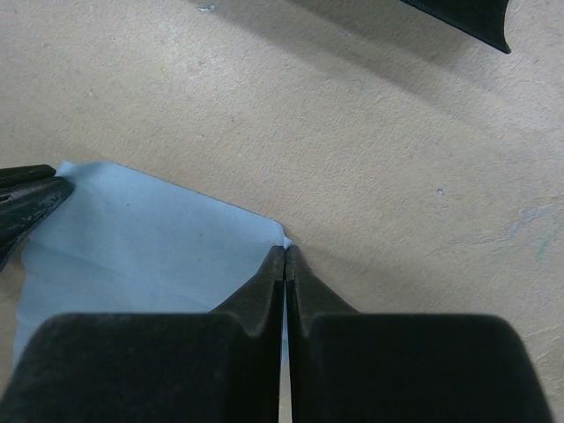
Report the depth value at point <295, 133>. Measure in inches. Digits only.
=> 5.6
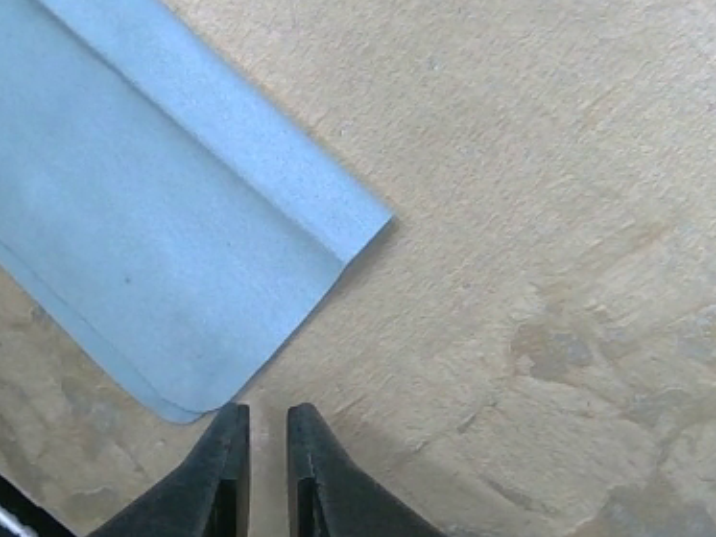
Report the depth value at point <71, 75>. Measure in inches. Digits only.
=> 6.5
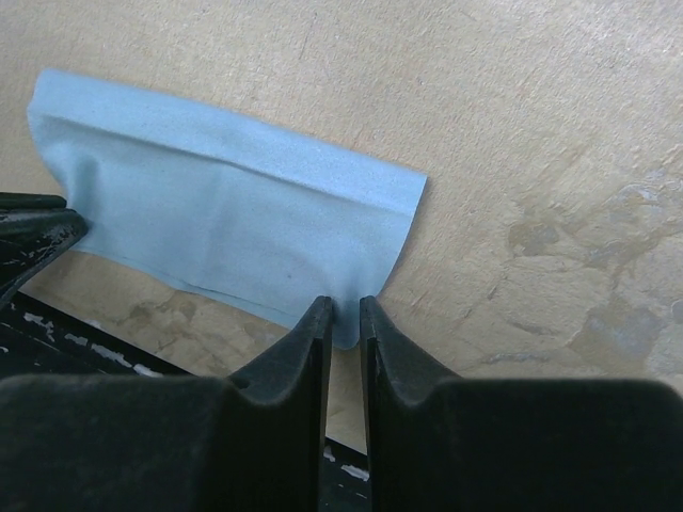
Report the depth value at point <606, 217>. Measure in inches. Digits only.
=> 5.3
